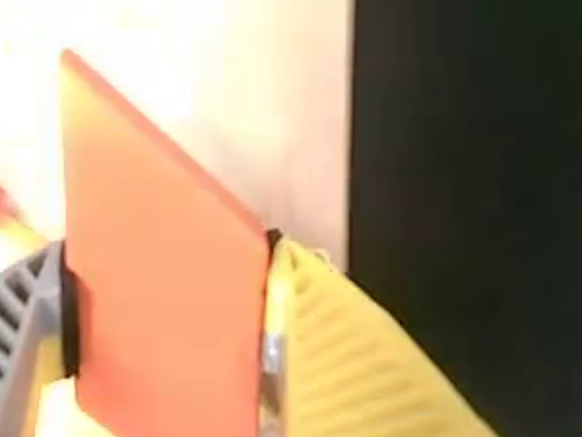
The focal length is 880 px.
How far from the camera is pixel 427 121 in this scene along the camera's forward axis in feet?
0.55

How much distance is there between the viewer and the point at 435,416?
0.322 ft

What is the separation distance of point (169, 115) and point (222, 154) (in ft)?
0.04

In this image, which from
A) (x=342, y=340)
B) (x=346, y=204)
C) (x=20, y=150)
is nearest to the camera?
(x=342, y=340)

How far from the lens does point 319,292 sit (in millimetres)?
119

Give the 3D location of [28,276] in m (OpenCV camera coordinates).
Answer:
(-0.036, 0.008, 0.120)

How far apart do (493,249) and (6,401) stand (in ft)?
0.36

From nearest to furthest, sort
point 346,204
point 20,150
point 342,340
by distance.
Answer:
1. point 342,340
2. point 20,150
3. point 346,204

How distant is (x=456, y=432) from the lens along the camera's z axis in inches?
3.78

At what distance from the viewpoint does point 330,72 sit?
0.16 meters

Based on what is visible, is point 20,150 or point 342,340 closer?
point 342,340

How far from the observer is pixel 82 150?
0.12m

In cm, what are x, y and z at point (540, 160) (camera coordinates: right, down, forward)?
(4.6, -1.1, 17.5)

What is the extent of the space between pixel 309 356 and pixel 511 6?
3.32 inches

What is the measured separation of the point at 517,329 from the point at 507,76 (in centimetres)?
5.2

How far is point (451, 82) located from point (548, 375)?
0.07m

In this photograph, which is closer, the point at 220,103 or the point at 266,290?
the point at 266,290

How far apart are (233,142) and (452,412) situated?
0.07 m

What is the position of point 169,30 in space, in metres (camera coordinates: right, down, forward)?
(-0.020, -0.032, 0.147)

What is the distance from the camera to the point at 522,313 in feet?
0.61

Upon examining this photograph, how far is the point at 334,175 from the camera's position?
16.5 centimetres

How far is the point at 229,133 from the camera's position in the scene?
0.514 feet
